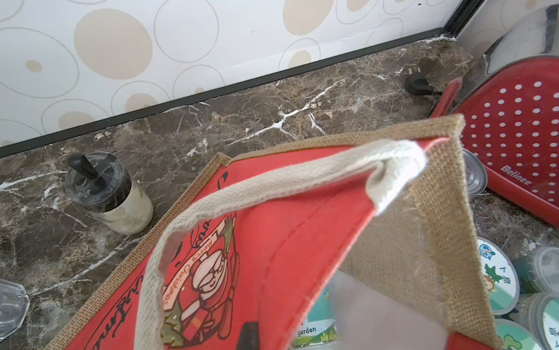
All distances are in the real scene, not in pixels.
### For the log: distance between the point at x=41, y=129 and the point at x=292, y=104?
44.3 cm

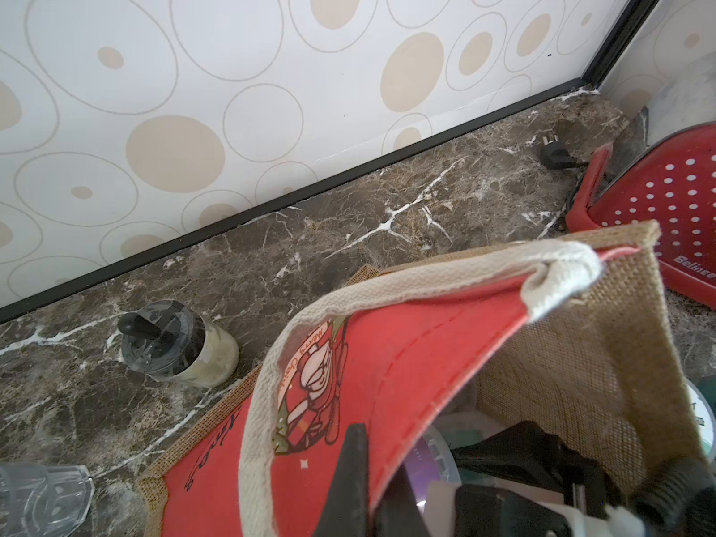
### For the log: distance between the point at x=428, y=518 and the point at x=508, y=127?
57.1 cm

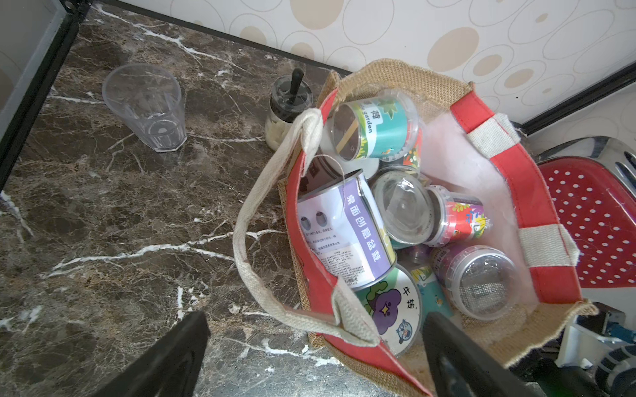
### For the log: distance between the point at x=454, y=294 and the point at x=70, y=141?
52.5 cm

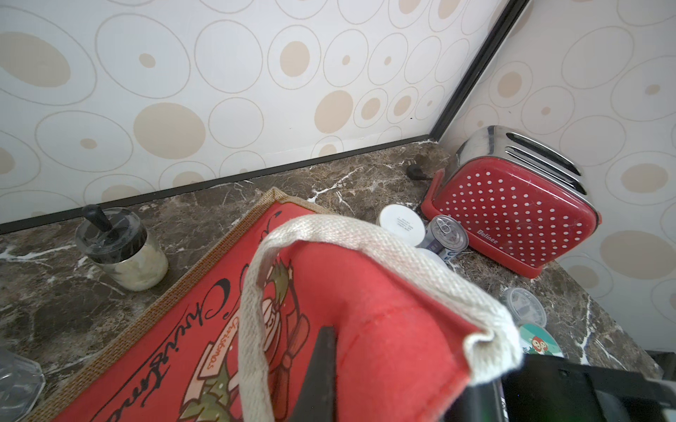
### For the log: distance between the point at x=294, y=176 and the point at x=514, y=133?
48.1 cm

